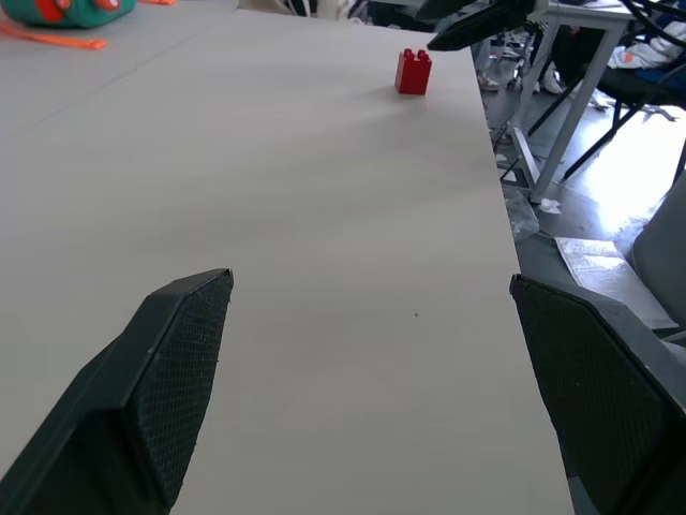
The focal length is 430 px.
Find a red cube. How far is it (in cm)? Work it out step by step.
Pixel: (413, 71)
Edge pixels: (396, 69), (429, 74)
Apparent size = √((429 - 396)² + (74 - 69)²) = 33 px
Physical size ≈ 3.5 cm
Distance from the camera = focal length × physical size / apparent size = 430 × 3.5 / 33 = 45.6 cm
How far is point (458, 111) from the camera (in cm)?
42.6
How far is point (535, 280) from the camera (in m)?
0.093
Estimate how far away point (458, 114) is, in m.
0.419
